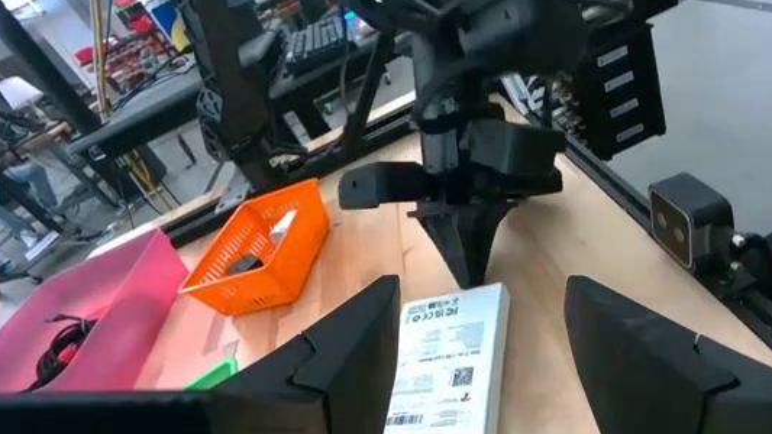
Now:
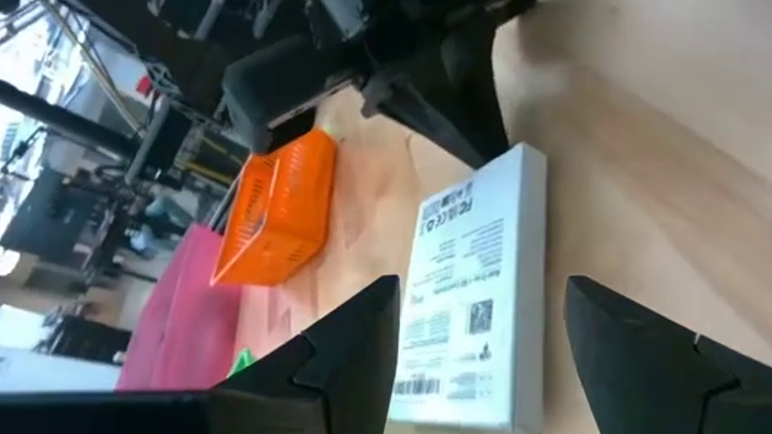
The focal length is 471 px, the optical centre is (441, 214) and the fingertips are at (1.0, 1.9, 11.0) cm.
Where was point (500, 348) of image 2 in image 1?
[479, 395]
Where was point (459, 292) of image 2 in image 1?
[444, 362]
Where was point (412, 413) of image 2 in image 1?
out of view
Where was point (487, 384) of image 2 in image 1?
[466, 415]
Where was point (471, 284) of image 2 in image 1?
[455, 357]
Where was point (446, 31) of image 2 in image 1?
[487, 199]
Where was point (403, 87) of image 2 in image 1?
[451, 217]
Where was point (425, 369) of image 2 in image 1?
[407, 409]
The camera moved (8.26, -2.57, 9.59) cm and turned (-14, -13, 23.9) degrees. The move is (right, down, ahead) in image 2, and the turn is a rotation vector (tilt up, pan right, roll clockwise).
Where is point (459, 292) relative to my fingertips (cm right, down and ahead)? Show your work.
Match in image 1: (444, 362)
Lens distortion: small
Corrected for the turn = (444, 362) rotated by (14, 13, -23.9) degrees = (585, 213)
Parallax in x = 585 - 459 = 126 px
Pixels from centre = 585 - 441 = 144 px
Depth = (focal length * move right - pixels from centre * move ahead) / parallax = (471 * 8.26 - 144 * 9.59) / 126 = (3890.46 - 1380.96) / 126 = 2509.5 / 126 = 19.9 cm
Right of the camera = (x - centre x) * depth / focal length = (459 - 441) * 19.9 / 471 = 0.8 cm
Down from the camera = (y - centre y) * depth / focal length = (292 - 214) * 19.9 / 471 = 3.3 cm
From the fingertips = (right, down, depth) - fingertips = (0.8, 3.3, 19.9) - (1.0, 1.9, 11.0) = (-0.2, 1.4, 8.9) cm
Would closing now pinch that exact spot? no
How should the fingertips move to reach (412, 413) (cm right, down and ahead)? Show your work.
Match in image 1: out of view, so can't triangulate
Estimated depth: about 19.8 cm
Right of the camera = (x - centre x) * depth / focal length = (412 - 441) * 19.8 / 471 = -1.2 cm
Down from the camera = (y - centre y) * depth / focal length = (413 - 214) * 19.8 / 471 = 8.4 cm
From the fingertips = (right, down, depth) - fingertips = (-1.2, 8.4, 19.8) - (1.0, 1.9, 11.0) = (-2.2, 6.5, 8.8) cm
Would closing now pinch that exact spot? no
